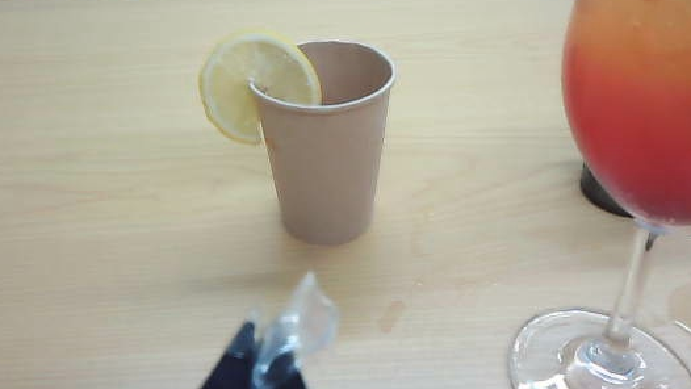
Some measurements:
Operator: Relative to the goblet, is a leftward gripper move in the camera view a move toward or away from it?
Options: toward | away from
Robot: away from
Operator: Where should a robot be, left or right of the goblet, to push it away from the side edge of the picture it's nearest?
Options: right | left
Robot: right
